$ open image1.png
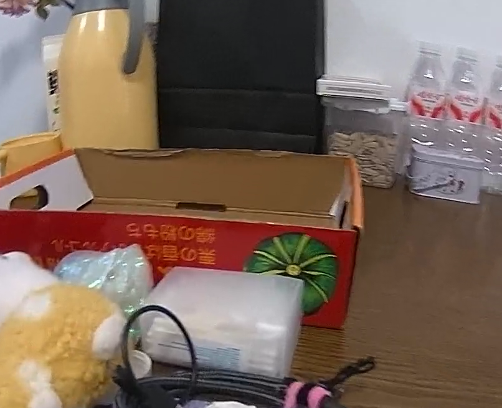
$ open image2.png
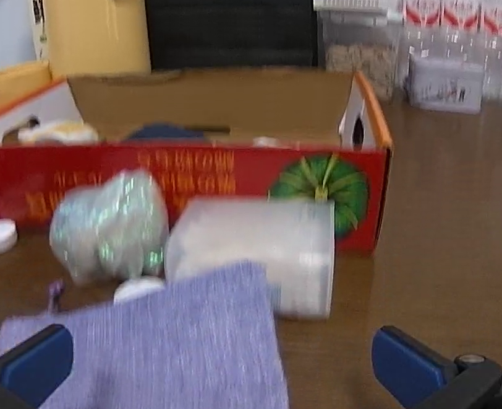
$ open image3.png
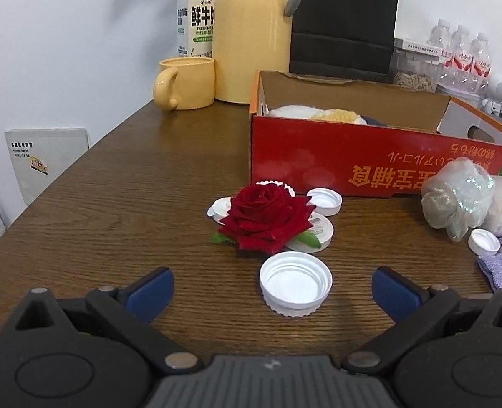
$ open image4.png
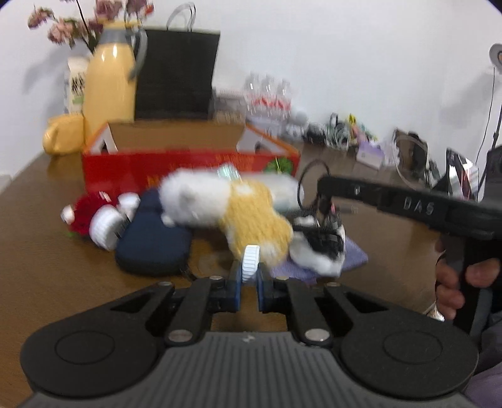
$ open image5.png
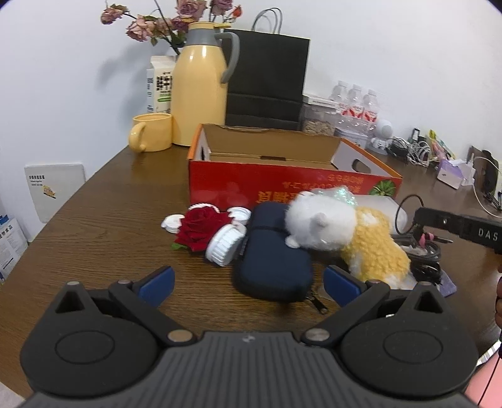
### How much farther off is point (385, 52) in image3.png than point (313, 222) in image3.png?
by 12.9 inches

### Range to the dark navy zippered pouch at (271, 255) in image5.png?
Roughly 8.3 inches.

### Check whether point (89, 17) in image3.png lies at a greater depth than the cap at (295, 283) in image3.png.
yes

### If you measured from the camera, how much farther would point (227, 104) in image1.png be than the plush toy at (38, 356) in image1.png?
Point (227, 104) in image1.png is 20.7 inches farther back.

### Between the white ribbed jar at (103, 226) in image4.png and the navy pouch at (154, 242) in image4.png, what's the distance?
It's about 2.1 inches.

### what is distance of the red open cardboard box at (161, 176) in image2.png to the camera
I'd say 10.7 inches.

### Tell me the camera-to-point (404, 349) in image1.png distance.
10.8 inches or so.

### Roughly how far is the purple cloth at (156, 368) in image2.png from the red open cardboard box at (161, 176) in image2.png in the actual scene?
~4.8 inches

